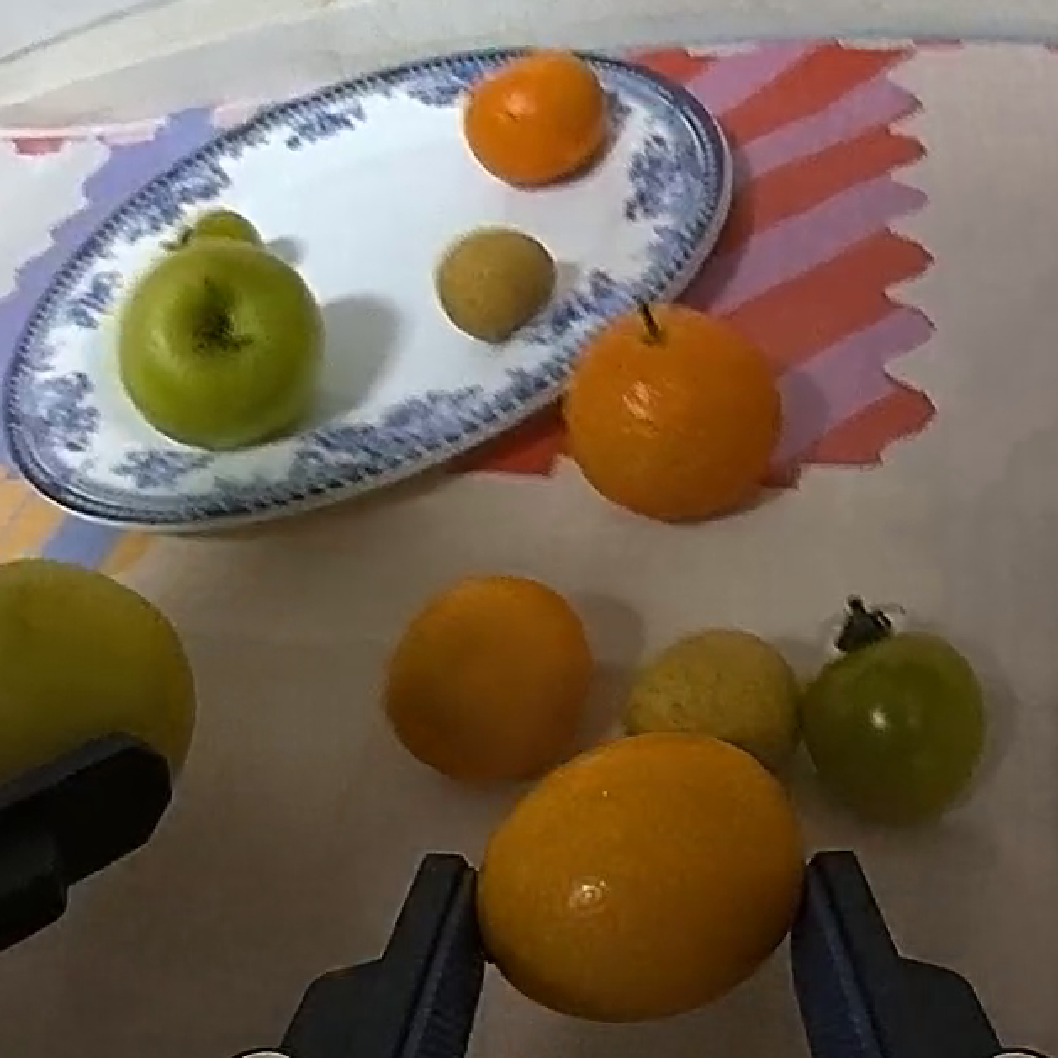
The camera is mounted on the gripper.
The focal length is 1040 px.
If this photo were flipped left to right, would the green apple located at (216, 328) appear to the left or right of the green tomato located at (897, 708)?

Right

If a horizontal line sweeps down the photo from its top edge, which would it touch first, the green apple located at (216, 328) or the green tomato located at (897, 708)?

The green apple

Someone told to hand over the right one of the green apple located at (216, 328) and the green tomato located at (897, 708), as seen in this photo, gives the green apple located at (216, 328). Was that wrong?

Yes

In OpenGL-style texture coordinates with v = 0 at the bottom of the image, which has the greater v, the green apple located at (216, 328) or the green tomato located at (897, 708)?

The green apple

